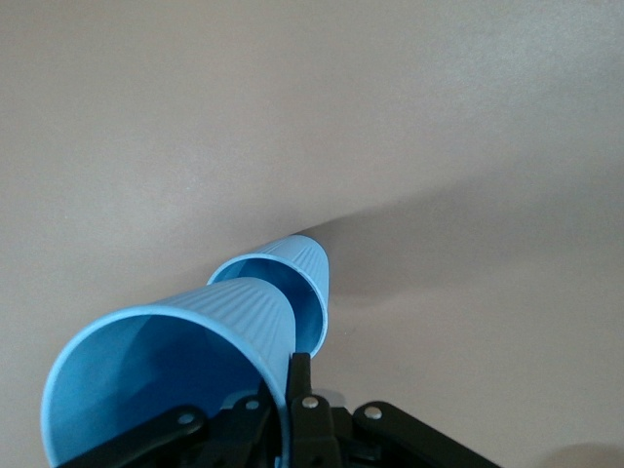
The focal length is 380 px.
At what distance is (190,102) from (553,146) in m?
0.292

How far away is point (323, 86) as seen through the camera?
0.985 feet

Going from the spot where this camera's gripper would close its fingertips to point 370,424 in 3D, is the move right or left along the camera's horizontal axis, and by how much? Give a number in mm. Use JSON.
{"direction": "right", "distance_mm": 26}

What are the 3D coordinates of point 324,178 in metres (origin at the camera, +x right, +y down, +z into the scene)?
(0.008, -0.048, 0.318)

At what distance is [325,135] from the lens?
1.015ft

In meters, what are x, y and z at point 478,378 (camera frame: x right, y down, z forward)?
(0.148, 0.129, 0.338)

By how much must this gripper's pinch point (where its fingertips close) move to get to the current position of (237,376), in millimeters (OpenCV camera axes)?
(-29, 14, 32)

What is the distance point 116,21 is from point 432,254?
331mm

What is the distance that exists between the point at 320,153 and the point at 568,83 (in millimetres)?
189

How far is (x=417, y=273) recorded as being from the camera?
324 mm

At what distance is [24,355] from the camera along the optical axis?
41.9 cm

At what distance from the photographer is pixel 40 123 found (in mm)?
349

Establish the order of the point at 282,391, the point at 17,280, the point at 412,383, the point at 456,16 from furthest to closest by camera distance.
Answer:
the point at 17,280, the point at 412,383, the point at 456,16, the point at 282,391

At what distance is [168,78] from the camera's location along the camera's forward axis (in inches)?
12.57

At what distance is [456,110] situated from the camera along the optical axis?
288 mm

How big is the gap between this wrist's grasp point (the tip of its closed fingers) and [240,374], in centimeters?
4.6

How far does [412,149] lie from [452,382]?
0.213 metres

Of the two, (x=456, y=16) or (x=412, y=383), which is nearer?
(x=456, y=16)

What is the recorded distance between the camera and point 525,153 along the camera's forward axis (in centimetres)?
28.7

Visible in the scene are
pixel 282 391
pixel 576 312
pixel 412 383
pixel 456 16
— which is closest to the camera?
pixel 282 391

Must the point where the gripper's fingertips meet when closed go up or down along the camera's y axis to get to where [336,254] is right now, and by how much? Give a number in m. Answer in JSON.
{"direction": "up", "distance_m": 0.043}

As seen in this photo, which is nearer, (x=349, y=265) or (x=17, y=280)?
(x=349, y=265)

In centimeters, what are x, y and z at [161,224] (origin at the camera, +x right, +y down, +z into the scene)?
(-14.4, -1.0, 35.4)

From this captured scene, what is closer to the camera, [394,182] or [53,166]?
[394,182]

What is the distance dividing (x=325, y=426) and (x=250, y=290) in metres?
0.075

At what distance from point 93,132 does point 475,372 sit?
0.410 meters

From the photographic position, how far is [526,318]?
316mm
